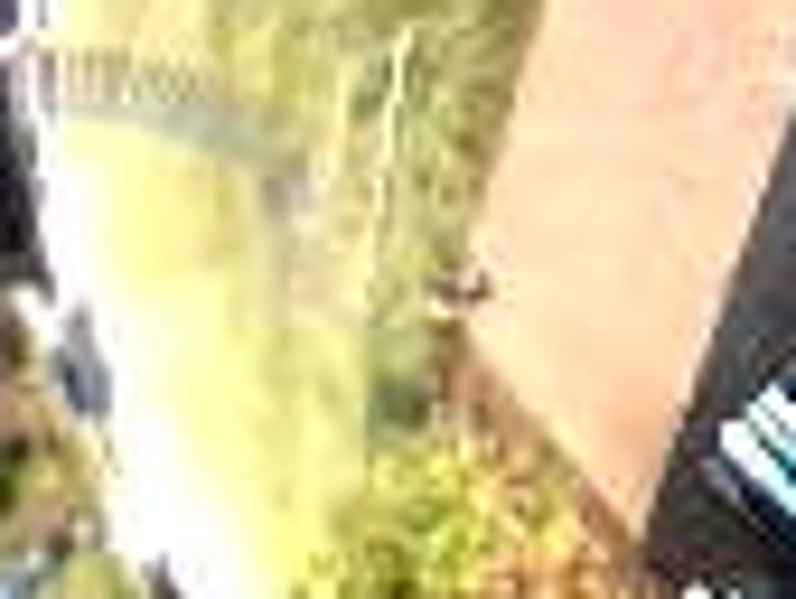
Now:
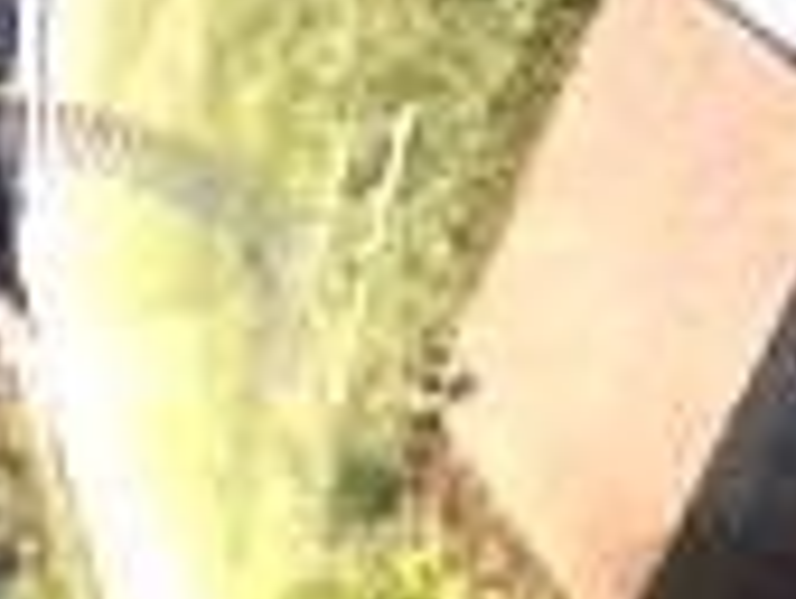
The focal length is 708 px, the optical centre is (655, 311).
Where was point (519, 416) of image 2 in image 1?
[535, 313]
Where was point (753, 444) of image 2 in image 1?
[754, 306]
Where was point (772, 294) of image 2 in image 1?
[762, 156]
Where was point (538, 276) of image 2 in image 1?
[541, 172]
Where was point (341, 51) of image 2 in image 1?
out of view
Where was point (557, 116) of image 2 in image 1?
[546, 14]
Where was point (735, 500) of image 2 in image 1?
[741, 364]
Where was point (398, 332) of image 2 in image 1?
[413, 246]
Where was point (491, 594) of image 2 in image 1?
[523, 492]
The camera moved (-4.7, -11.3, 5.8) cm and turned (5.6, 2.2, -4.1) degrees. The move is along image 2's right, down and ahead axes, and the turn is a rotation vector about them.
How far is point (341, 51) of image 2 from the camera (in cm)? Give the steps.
Match in image 1: out of view, so can't triangulate
Estimated depth ≈ 205.7 cm
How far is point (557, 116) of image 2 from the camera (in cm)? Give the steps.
Match in image 1: (546, 14)
Lens distortion: too large to triangulate
Estimated depth ≈ 148.0 cm
